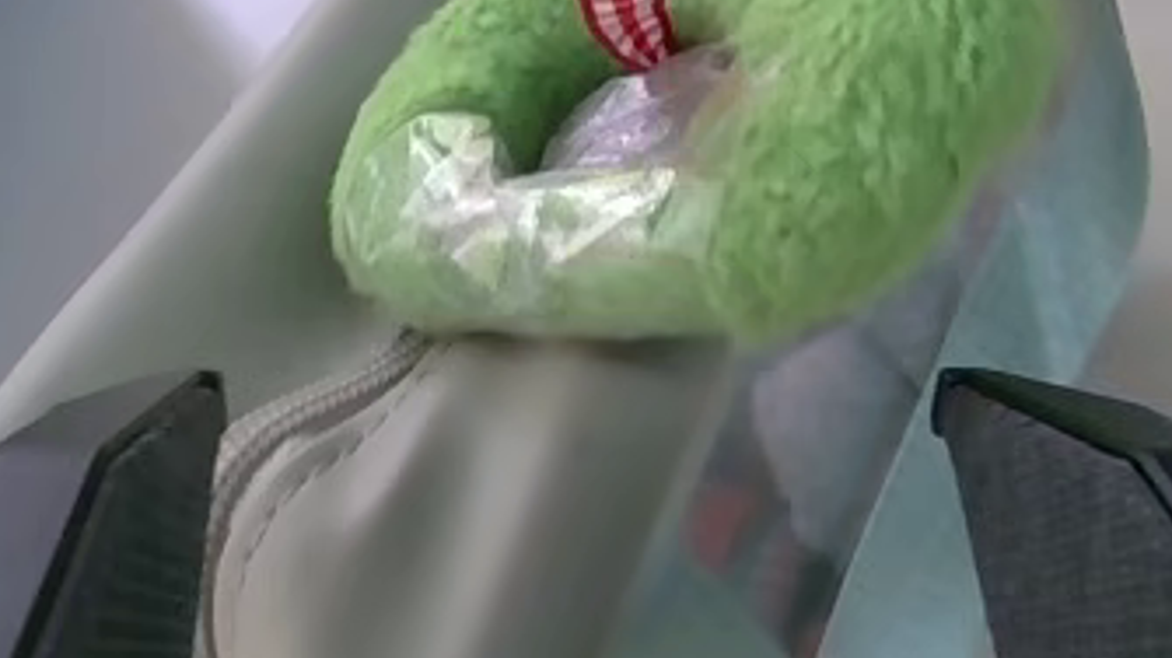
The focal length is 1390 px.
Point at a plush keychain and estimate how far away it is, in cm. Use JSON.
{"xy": [823, 36], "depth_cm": 10.3}
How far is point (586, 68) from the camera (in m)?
0.13
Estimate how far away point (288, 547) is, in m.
0.12
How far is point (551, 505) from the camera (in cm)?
11.5
